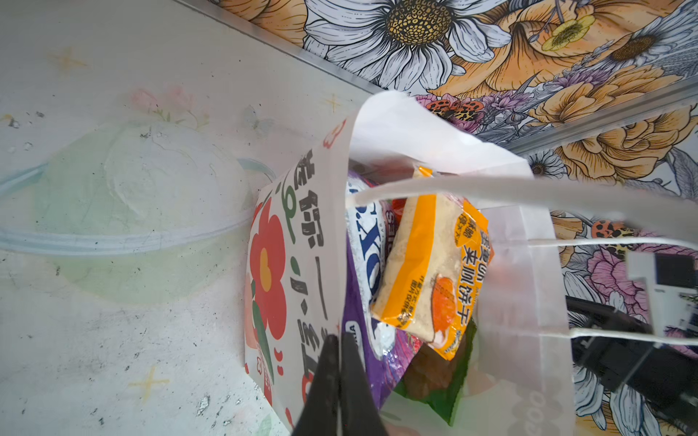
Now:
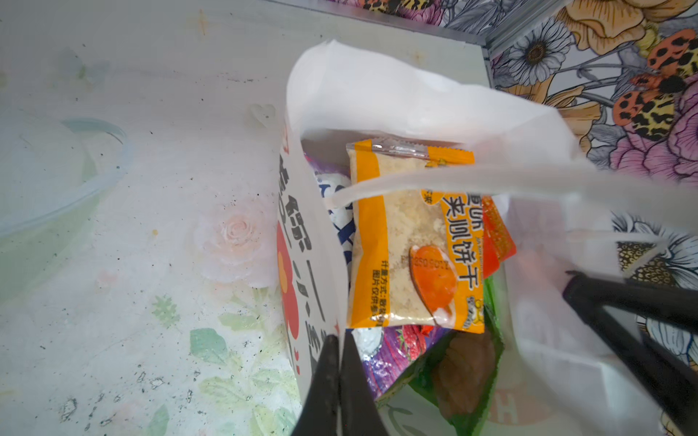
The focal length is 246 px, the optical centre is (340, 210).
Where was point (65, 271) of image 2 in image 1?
[219, 282]
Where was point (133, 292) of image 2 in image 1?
hidden
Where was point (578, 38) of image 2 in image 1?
[569, 171]
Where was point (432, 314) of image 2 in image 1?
moved
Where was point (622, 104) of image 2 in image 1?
[598, 226]
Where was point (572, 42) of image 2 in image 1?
[564, 172]
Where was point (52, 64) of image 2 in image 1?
[236, 114]
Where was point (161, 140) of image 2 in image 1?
hidden
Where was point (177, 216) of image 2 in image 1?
hidden
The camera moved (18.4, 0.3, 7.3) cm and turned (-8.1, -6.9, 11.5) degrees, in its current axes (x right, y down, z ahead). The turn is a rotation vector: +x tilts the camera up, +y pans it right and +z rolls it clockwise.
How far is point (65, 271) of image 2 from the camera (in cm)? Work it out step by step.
Match in image 1: (219, 282)
Lens distortion: small
Corrected for the turn = (219, 282) rotated by (8.1, 6.9, -11.5) degrees = (269, 261)
Disparity in x = 269 − 65 = 204 px
Pixels from centre = 269 − 340 = -71 px
Depth = (focal length × move right − pixels from centre × move ahead) ÷ disparity = (246 × 18.4 − (-71) × 7.3) ÷ 204 = (4526.4 − (-518.3)) ÷ 204 = 5044.7 ÷ 204 = 24.7 cm
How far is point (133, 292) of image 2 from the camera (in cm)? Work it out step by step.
Match in image 1: hidden, so can't triangulate
Estimated depth ≈ 26.6 cm
